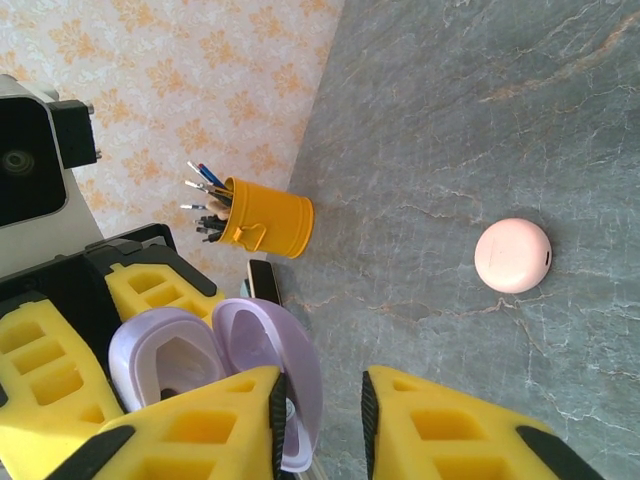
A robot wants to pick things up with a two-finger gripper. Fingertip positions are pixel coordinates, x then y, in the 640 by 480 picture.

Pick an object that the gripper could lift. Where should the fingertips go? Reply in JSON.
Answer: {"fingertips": [[501, 308], [537, 207]]}

